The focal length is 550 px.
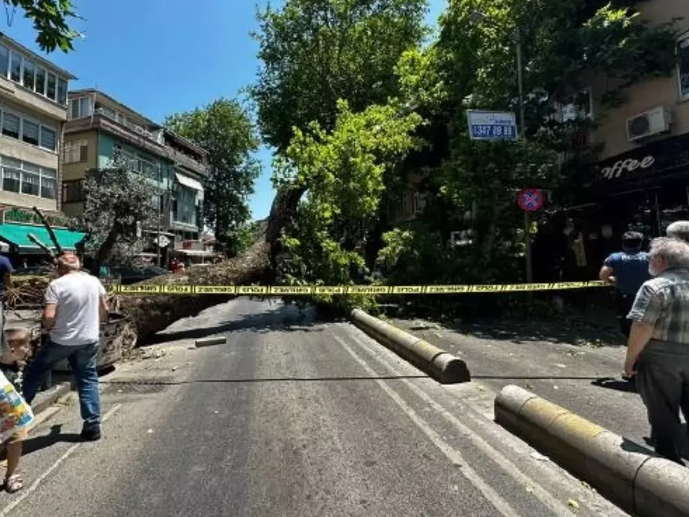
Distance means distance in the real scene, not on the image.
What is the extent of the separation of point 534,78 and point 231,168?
160ft

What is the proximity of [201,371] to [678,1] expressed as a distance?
1384 cm

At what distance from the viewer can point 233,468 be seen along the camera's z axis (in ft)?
14.4

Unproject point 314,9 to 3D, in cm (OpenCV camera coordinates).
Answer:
(-165, -1370, 2964)

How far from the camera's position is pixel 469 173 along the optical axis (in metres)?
13.8

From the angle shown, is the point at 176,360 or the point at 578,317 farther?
the point at 578,317

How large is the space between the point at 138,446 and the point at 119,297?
649 cm

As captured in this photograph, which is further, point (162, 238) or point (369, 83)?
point (162, 238)

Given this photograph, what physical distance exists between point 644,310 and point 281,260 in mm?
12639

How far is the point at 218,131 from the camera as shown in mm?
57839

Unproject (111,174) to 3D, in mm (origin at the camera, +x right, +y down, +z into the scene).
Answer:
(-14323, -5152, 33085)

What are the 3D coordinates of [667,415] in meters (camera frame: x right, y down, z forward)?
(2.13, 1.03, 3.72)

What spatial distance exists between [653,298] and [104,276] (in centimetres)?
2641

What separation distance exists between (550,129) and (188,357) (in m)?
11.1

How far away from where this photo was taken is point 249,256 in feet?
49.2

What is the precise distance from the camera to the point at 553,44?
13.7 metres

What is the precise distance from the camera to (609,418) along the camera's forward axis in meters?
5.47

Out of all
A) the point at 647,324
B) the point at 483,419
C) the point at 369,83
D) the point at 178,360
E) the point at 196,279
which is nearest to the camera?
the point at 647,324

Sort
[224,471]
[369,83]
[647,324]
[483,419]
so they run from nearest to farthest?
[647,324] < [224,471] < [483,419] < [369,83]

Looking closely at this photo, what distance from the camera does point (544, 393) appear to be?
6.54 meters

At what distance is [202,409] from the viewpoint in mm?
6211

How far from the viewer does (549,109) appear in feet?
48.4

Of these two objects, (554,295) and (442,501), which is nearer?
(442,501)
